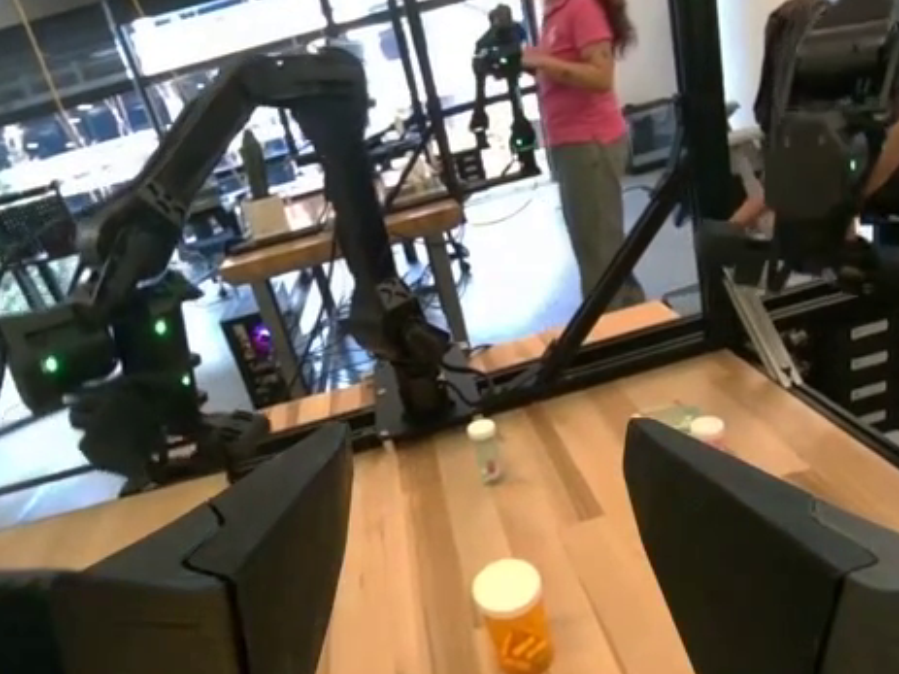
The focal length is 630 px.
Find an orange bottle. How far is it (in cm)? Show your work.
Pixel: (507, 589)
Edge pixels: (486, 624), (545, 613)
Apparent span = √((545 − 486)² + (624 − 613)²) = 60 px
True span ≈ 3.9 cm
Distance from the camera = focal length × true span ÷ apparent span = 630 × 3.9 ÷ 60 = 41.0 cm
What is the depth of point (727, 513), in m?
0.075
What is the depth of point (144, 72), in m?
3.572
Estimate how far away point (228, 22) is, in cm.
351.8
